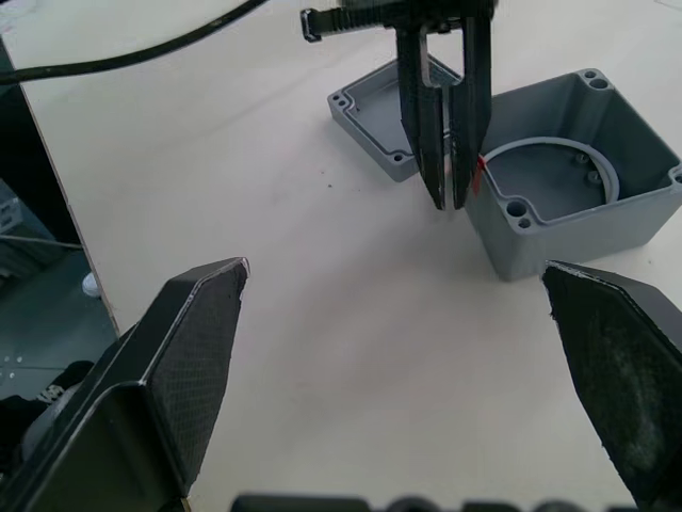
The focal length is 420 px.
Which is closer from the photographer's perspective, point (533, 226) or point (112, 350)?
point (112, 350)

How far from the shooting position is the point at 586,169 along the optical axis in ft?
0.685

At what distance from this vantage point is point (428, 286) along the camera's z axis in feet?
0.640

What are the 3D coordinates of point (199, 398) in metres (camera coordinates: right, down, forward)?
(-0.024, 0.025, 0.073)

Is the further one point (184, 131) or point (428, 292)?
point (184, 131)

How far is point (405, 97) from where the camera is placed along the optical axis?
16.7 cm

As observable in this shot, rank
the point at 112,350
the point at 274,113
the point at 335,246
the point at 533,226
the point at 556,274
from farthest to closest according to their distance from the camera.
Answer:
the point at 274,113
the point at 335,246
the point at 533,226
the point at 556,274
the point at 112,350

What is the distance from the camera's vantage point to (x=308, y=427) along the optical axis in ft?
0.561

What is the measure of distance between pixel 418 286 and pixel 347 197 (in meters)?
0.068

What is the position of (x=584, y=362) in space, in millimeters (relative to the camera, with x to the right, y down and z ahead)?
(50, 22, 84)

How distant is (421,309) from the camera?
189 millimetres

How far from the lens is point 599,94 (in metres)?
0.193

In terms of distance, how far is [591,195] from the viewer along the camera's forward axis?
201 mm

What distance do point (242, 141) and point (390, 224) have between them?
0.121m

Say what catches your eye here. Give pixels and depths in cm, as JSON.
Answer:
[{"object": "box", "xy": [565, 188], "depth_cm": 20.6}]

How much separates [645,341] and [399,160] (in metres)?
0.177

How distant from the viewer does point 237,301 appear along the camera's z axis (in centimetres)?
9.7

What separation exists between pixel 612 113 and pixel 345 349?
165 mm
